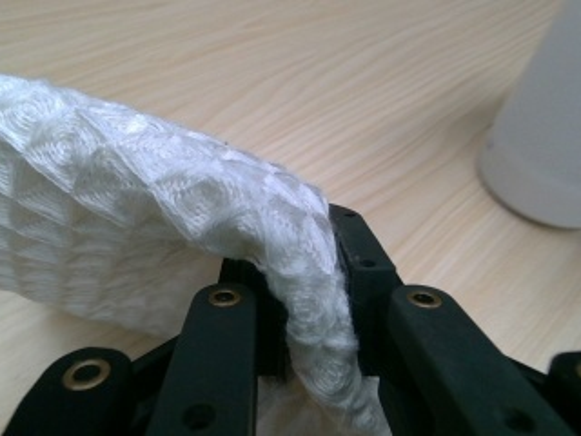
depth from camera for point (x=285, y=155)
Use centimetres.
23.5 cm from the camera.
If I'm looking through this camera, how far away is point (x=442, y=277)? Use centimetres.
About 20.6 cm from the camera.
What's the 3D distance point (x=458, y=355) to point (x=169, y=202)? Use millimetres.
~54 mm
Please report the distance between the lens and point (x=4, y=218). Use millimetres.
About 81 mm from the camera.
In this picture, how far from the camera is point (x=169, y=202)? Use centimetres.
It's about 7.2 cm away.
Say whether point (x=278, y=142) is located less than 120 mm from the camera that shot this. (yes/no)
no
